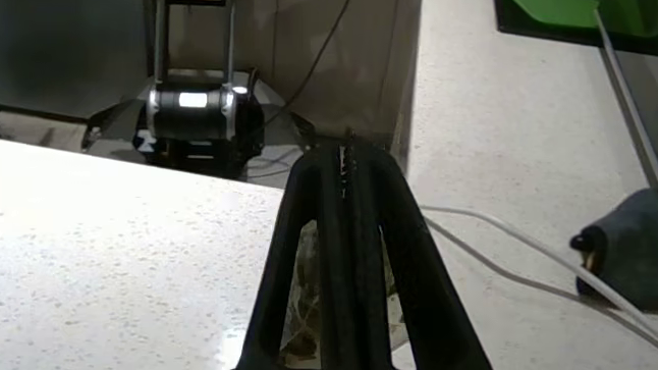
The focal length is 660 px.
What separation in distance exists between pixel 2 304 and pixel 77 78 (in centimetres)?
148.7

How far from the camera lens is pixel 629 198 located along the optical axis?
1.932 ft

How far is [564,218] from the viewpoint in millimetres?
600

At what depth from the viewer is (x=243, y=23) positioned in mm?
1703

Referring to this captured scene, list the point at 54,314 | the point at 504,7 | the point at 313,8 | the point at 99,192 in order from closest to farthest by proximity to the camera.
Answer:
the point at 54,314, the point at 99,192, the point at 504,7, the point at 313,8

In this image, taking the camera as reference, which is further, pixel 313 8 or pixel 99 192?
pixel 313 8

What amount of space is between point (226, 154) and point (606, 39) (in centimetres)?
82.2

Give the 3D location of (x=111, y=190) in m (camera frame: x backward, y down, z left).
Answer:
(-0.568, 0.004, 0.191)

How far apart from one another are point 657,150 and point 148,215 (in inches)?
18.63

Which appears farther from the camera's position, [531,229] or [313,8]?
[313,8]

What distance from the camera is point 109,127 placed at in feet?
5.36

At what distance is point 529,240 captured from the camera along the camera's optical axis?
56.0 centimetres

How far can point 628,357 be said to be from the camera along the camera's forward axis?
493 mm

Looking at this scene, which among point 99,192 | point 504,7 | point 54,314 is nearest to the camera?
point 54,314

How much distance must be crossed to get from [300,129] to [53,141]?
2.474ft

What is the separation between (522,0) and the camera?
924 millimetres

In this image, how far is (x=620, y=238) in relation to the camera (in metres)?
0.53

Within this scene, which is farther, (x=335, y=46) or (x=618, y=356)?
(x=335, y=46)

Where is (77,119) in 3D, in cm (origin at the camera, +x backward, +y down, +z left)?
(-191.8, -19.4, 74.5)

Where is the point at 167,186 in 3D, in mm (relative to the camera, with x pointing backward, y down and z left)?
(-580, 1, 144)

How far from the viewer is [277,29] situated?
169.5 cm

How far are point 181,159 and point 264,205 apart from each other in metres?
0.92

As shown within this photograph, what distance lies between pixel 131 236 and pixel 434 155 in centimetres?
30.2
